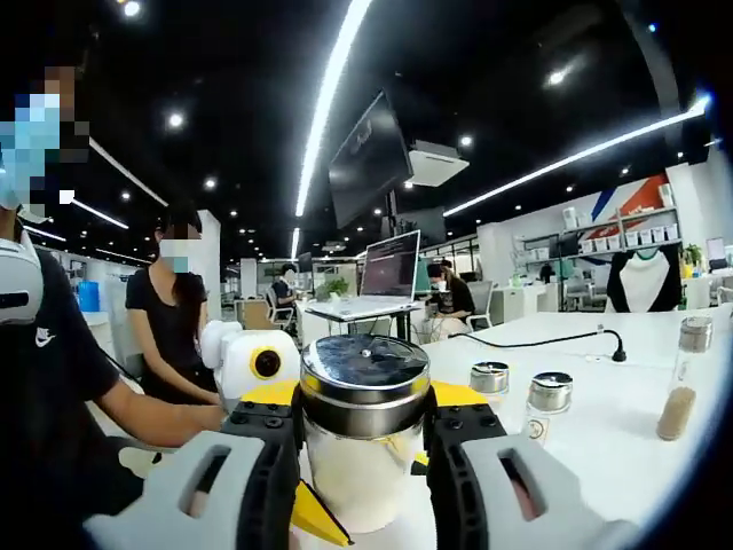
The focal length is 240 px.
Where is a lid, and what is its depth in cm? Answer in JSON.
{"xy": [364, 384], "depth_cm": 7.6}
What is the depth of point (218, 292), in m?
4.595
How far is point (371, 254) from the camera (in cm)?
100.9
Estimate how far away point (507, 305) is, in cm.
297.2
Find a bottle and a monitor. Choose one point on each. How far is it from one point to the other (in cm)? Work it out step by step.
Bottle: pixel (551, 389), depth ~ 13.8 cm
Monitor: pixel (391, 266), depth ~ 86.2 cm
Gap in the image plane ~ 13.8 cm
Depth gap = 86.2 - 13.8 = 72.4 cm
Distance = sqrt(gap in the image plane**2 + depth gap**2) = sqrt(13.8**2 + 72.4**2) = 73.7 cm
